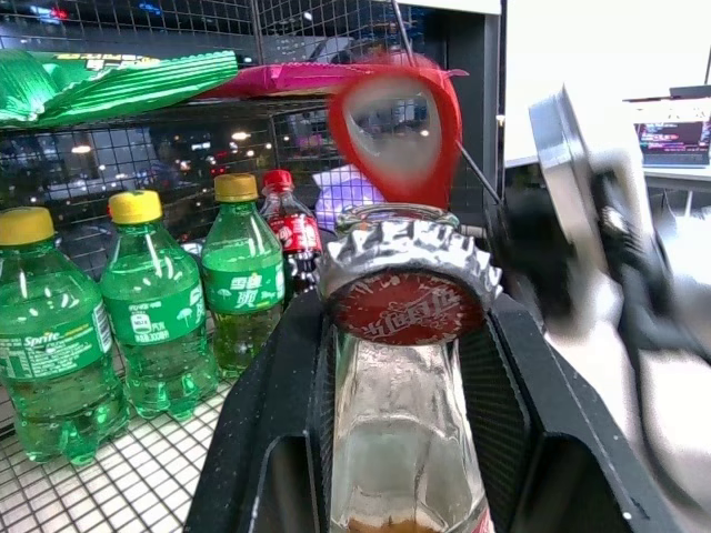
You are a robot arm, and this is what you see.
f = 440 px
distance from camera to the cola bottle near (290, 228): 41 cm
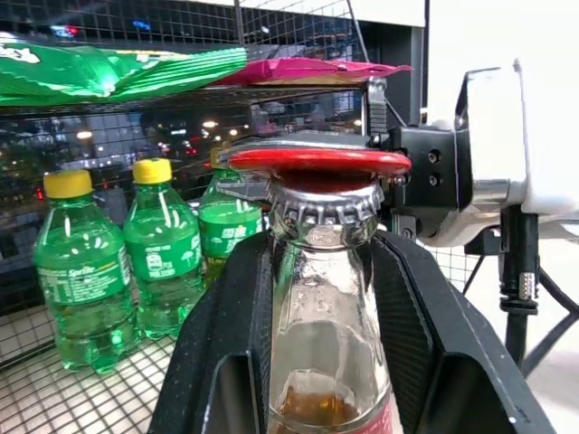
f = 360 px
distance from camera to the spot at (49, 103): 14 cm
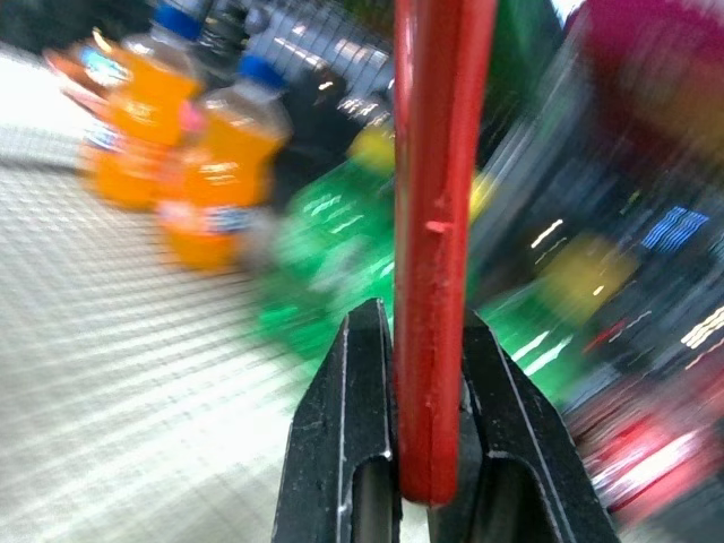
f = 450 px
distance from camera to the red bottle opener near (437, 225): 5 cm
